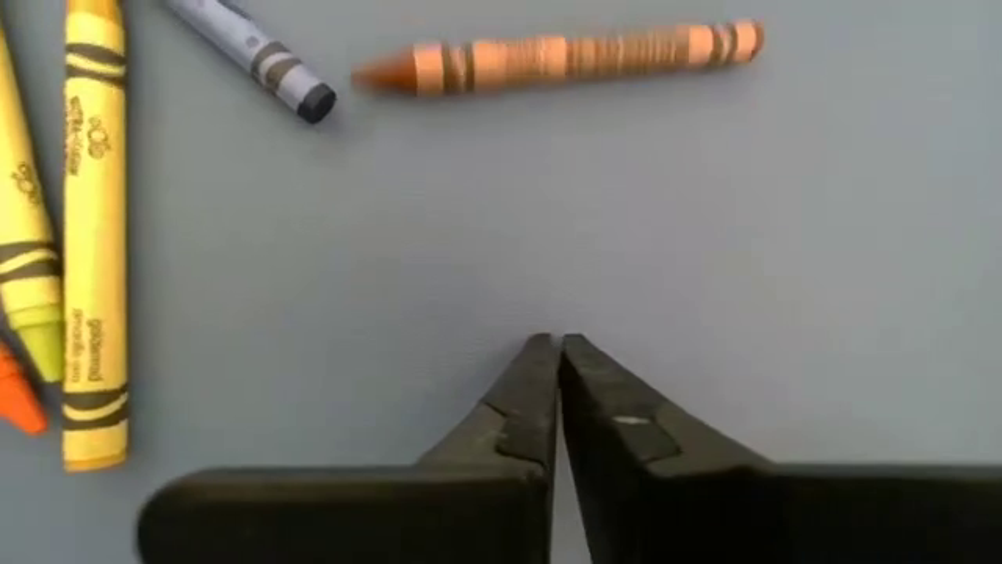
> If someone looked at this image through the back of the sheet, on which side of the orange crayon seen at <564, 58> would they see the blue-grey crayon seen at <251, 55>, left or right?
right
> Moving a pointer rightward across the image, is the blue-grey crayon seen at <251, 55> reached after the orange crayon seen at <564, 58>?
no
